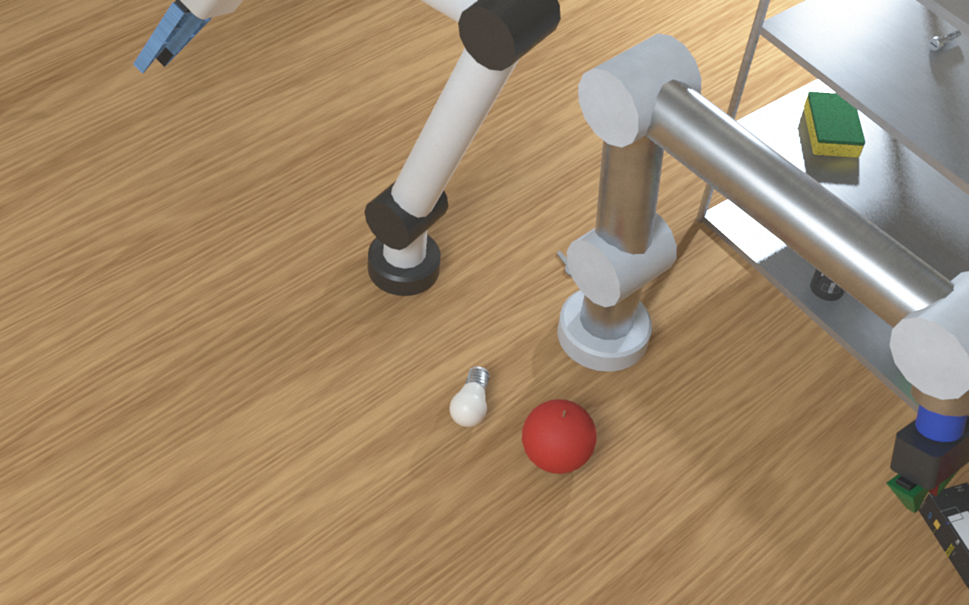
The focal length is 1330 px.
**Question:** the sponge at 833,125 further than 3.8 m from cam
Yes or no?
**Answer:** no

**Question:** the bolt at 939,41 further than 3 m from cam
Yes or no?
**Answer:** no

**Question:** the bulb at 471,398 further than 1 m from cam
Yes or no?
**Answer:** yes

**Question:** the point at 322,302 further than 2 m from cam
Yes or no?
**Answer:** no

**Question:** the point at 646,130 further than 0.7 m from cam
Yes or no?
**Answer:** yes

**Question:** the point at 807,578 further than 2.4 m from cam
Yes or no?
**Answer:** no

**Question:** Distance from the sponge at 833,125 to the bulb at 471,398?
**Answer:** The distance from the bulb at 471,398 to the sponge at 833,125 is 0.56 m.

